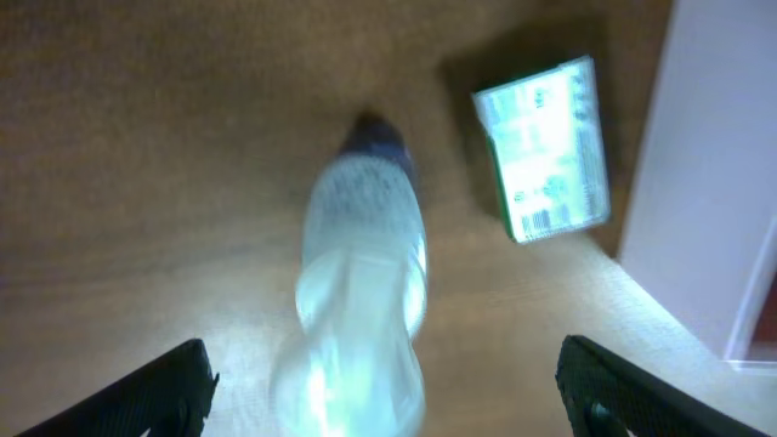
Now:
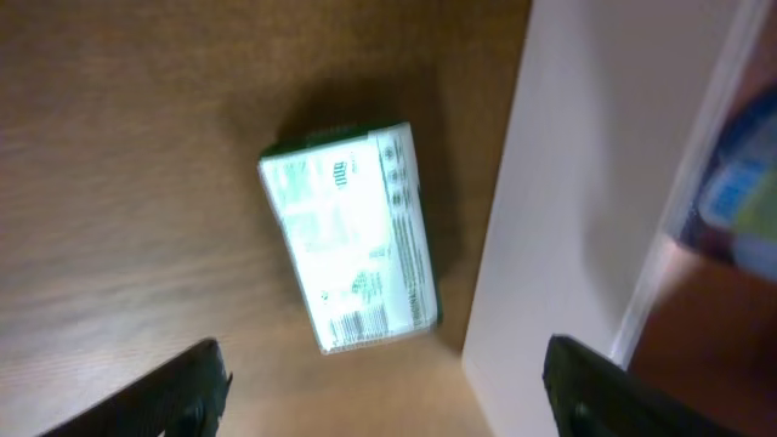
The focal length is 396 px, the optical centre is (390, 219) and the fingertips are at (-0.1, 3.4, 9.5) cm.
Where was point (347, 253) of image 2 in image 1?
[541, 161]
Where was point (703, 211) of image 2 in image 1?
out of view
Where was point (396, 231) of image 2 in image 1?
[580, 141]
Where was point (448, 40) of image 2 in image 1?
out of view
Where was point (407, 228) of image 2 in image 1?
[588, 139]
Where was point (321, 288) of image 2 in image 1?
[519, 189]
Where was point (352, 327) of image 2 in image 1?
[541, 223]
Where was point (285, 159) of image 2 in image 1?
[499, 90]
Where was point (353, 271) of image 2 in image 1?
[544, 176]
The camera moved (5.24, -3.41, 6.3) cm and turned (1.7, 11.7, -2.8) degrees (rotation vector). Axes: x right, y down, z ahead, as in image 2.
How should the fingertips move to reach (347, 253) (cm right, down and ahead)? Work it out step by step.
Same point in image 1: (541, 161)
Lens distortion: small
With the camera's turn undone = (541, 161) rotated by (-1.7, -11.7, 2.8) degrees = (456, 181)
Parallax in x = 456 - 347 = 109 px
Pixels from centre = 456 - 390 = 66 px
Depth = (focal length * move right - pixels from centre * move ahead) / parallax = (396 * 5.24 - 66 * 6.3) / 109 = (2075.04 - 415.8) / 109 = 1659.24 / 109 = 15.2 cm
Right of the camera = (x - centre x) * depth / focal length = (347 - 390) * 15.2 / 396 = -1.7 cm
Down from the camera = (y - centre y) * depth / focal length = (253 - 219) * 15.2 / 396 = 1.3 cm
Offset = (right, down, depth) - fingertips = (-1.7, 1.3, 15.2) - (-0.1, 3.4, 9.5) = (-1.6, -2.1, 5.7) cm
Between the fingers? no
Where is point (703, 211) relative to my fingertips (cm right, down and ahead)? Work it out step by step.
Same point in image 1: out of view, so can't triangulate
Depth: about 19.0 cm
Right of the camera: about 15.3 cm
Down from the camera: about -0.4 cm
Offset = (right, down, depth) - fingertips = (15.3, -0.4, 19.0) - (-0.1, 3.4, 9.5) = (15.4, -3.8, 9.5) cm
Between the fingers? no
